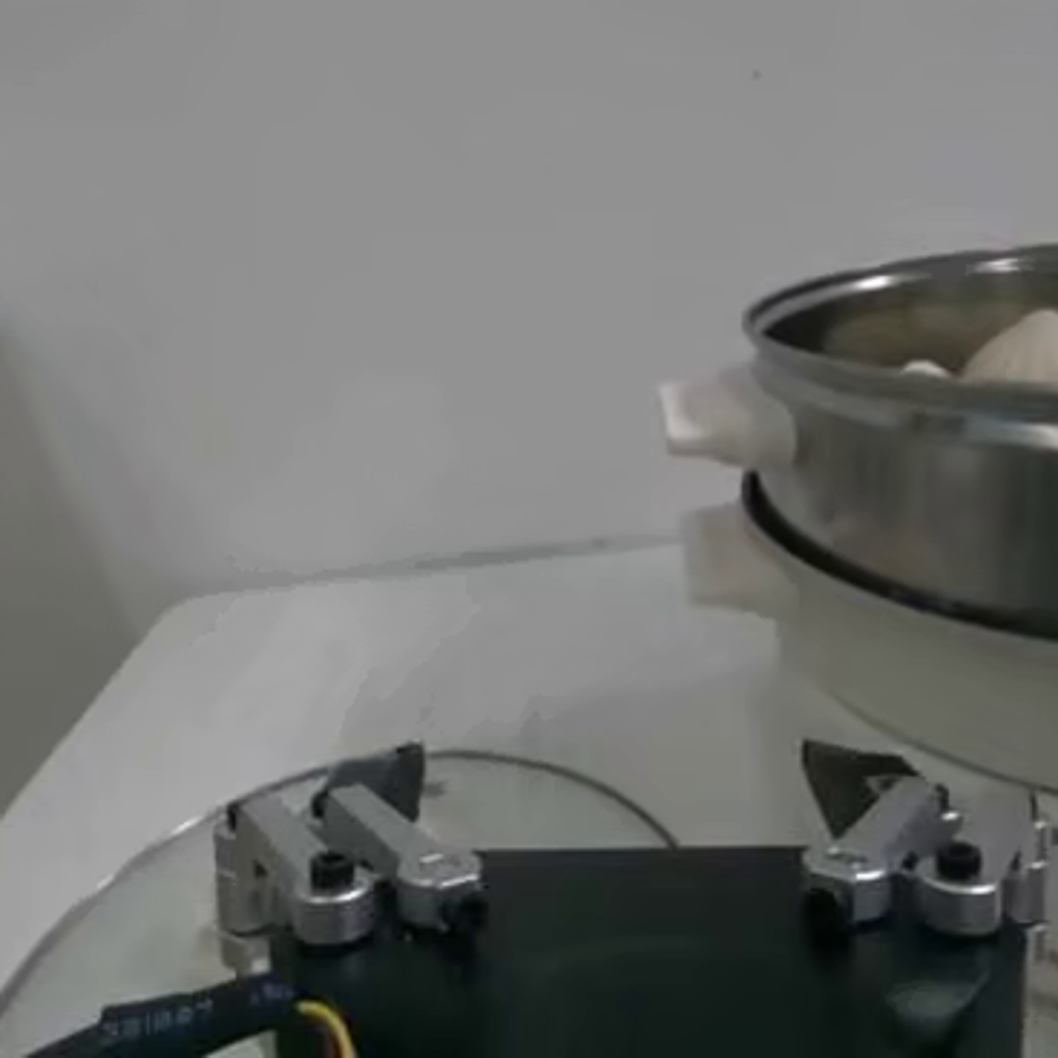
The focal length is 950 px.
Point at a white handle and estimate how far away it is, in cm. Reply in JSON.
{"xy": [725, 424], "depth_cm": 33.5}
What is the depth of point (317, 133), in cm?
62.3
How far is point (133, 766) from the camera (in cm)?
52.0
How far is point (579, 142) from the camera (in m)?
0.628
